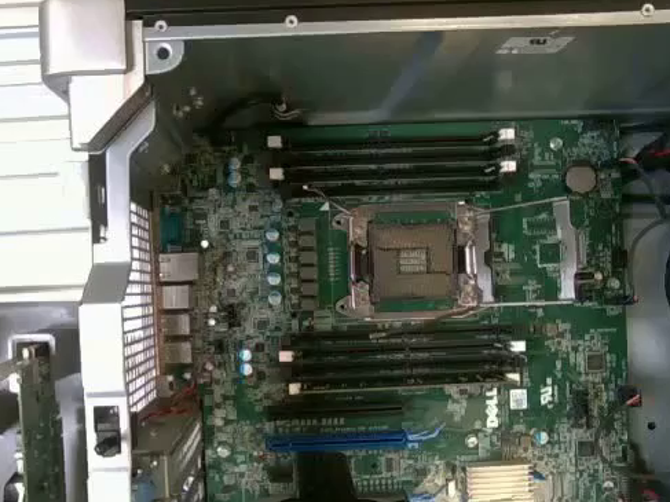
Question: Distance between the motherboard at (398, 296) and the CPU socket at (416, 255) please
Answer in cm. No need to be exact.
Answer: Best guess: 3 cm.

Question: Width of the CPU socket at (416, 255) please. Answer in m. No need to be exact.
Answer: It's about 0.09 m across.

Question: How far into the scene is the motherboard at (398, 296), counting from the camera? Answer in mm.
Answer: Approximately 354 mm.

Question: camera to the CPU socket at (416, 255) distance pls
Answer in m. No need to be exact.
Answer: The CPU socket at (416, 255) sits about 0.35 m away.

